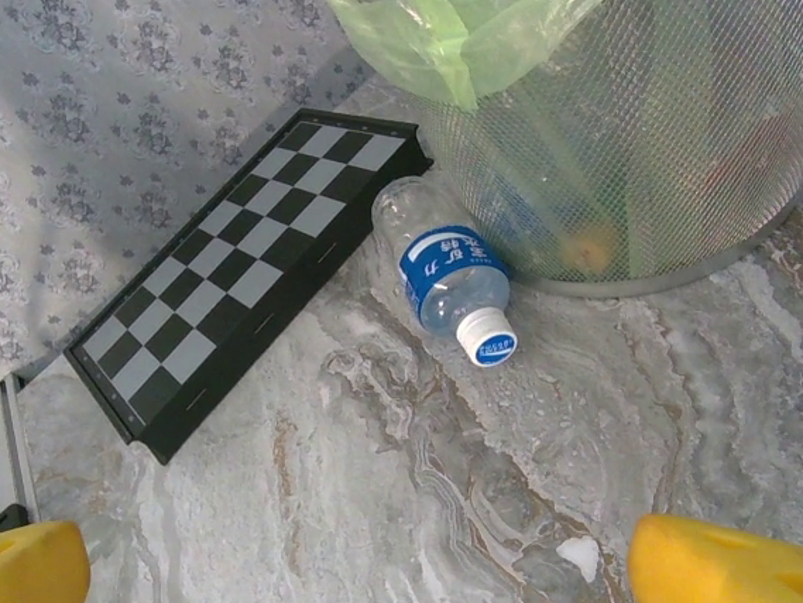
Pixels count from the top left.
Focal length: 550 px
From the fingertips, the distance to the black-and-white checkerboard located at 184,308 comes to 42.0 cm.
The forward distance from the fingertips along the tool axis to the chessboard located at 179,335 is 34.9 cm.
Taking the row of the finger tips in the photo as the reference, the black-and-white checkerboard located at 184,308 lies above it.
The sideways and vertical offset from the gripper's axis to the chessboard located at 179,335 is 14.5 cm left and 12.4 cm down.
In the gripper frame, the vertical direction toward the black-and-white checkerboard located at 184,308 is down.
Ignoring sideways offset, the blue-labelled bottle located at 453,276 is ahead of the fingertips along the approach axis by 24.7 cm.
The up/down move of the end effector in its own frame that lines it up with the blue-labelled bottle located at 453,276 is 3.7 cm down.
